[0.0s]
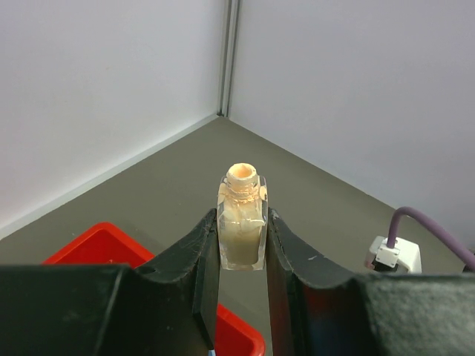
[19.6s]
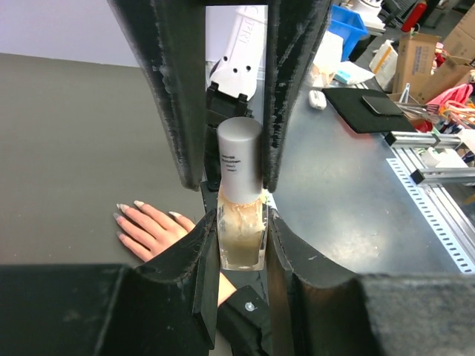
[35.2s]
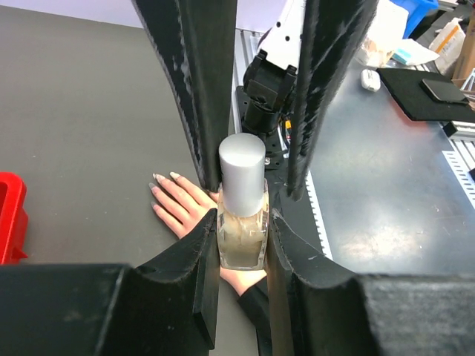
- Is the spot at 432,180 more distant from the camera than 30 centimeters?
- Yes
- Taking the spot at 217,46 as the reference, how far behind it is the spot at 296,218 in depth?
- 37 centimeters
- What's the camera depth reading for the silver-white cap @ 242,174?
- 10 centimeters
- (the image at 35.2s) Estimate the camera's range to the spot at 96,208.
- 39 centimeters
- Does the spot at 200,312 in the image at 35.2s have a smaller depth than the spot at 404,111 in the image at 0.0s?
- Yes
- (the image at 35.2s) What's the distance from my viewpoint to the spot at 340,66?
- 7 centimeters
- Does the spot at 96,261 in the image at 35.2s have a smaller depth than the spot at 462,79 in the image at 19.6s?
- Yes
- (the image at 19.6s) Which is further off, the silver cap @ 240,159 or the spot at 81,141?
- The spot at 81,141
